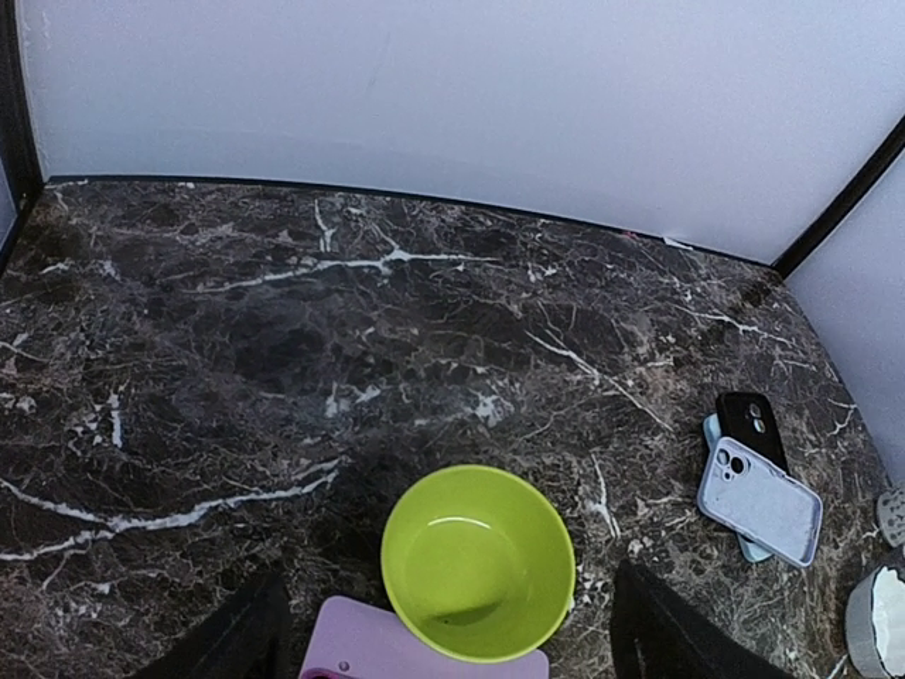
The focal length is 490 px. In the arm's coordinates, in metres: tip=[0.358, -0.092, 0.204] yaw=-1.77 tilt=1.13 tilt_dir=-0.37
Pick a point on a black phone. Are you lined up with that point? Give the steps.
Black phone: pixel (745, 416)
Going straight down, the gripper lands at: (338, 642)
Offset right in the picture ≈ 0.375 m
Offset up in the picture ≈ 0.189 m
Picture right, in the arm's axes = (cos(yaw), sin(yaw)) = (cos(-1.77), sin(-1.77)) = (-0.198, -0.980)
Picture up, in the arm's axes = (-sin(yaw), cos(yaw)) = (0.980, -0.198)
Move = offset right × picture right + offset up × picture up = 0.375 × (-0.198, -0.980) + 0.189 × (0.980, -0.198) = (0.111, -0.405) m
Goal = tip + move = (0.358, -0.092) + (0.111, -0.405) = (0.469, -0.497) m
Distance to move = √(0.111² + (-0.405)²) = 0.420 m
Lined up (within 0.02 m)? 0.420 ≥ 0.02, so no
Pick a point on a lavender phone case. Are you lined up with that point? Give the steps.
Lavender phone case: pixel (359, 642)
Going straight down, the gripper lands at: (338, 642)
Offset right in the picture ≈ 0.012 m
Offset up in the picture ≈ 0.001 m
Picture right, in the arm's axes = (cos(yaw), sin(yaw)) = (cos(-1.77), sin(-1.77)) = (-0.198, -0.980)
Picture up, in the arm's axes = (-sin(yaw), cos(yaw)) = (0.980, -0.198)
Move = offset right × picture right + offset up × picture up = 0.012 × (-0.198, -0.980) + 0.001 × (0.980, -0.198) = (-0.001, -0.012) m
Goal = tip + move = (0.358, -0.092) + (-0.001, -0.012) = (0.357, -0.104) m
Distance to move = √((-0.001)² + (-0.012)²) = 0.012 m
Lined up (within 0.02 m)? 0.012 < 0.02, so yes
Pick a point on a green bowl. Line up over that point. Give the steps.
Green bowl: pixel (475, 550)
Going straight down, the gripper lands at: (338, 642)
Offset right in the picture ≈ 0.081 m
Offset up in the picture ≈ 0.061 m
Picture right, in the arm's axes = (cos(yaw), sin(yaw)) = (cos(-1.77), sin(-1.77)) = (-0.198, -0.980)
Picture up, in the arm's axes = (-sin(yaw), cos(yaw)) = (0.980, -0.198)
Move = offset right × picture right + offset up × picture up = 0.081 × (-0.198, -0.980) + 0.061 × (0.980, -0.198) = (0.044, -0.091) m
Goal = tip + move = (0.358, -0.092) + (0.044, -0.091) = (0.402, -0.183) m
Distance to move = √(0.044² + (-0.091)²) = 0.101 m
Already lined up (within 0.02 m)? 0.101 ≥ 0.02, so no
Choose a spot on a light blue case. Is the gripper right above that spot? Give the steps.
Light blue case: pixel (752, 550)
Going straight down, the gripper lands at: (338, 642)
Offset right in the picture ≈ 0.357 m
Offset up in the picture ≈ 0.056 m
Picture right, in the arm's axes = (cos(yaw), sin(yaw)) = (cos(-1.77), sin(-1.77)) = (-0.198, -0.980)
Picture up, in the arm's axes = (-sin(yaw), cos(yaw)) = (0.980, -0.198)
Move = offset right × picture right + offset up × picture up = 0.357 × (-0.198, -0.980) + 0.056 × (0.980, -0.198) = (-0.016, -0.361) m
Goal = tip + move = (0.358, -0.092) + (-0.016, -0.361) = (0.342, -0.453) m
Distance to move = √((-0.016)² + (-0.361)²) = 0.361 m
Lined up (within 0.02 m)? 0.361 ≥ 0.02, so no
